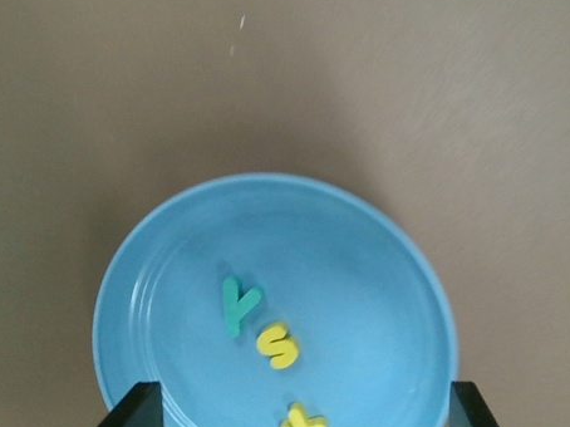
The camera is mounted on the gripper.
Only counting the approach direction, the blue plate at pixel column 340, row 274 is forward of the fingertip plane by 11.3 cm.
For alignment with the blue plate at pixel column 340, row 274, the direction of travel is right.
